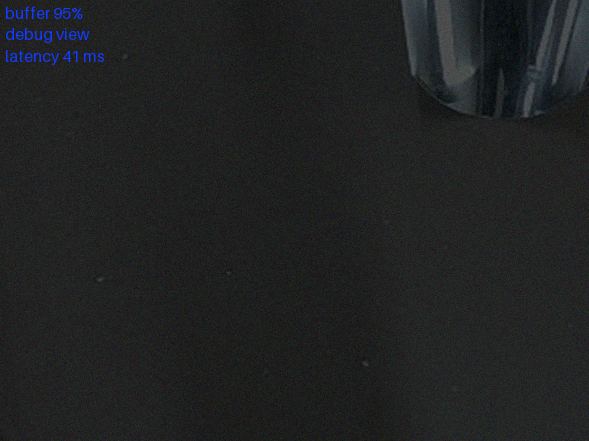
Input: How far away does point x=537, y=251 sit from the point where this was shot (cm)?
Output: 37.5 cm
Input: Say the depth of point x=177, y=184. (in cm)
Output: 40.3 cm
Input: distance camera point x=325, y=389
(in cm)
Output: 39.3 cm
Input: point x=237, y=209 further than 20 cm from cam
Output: yes
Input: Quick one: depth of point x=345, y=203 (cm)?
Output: 39.0 cm
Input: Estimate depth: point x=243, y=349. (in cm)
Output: 39.9 cm
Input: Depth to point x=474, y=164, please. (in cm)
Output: 37.9 cm
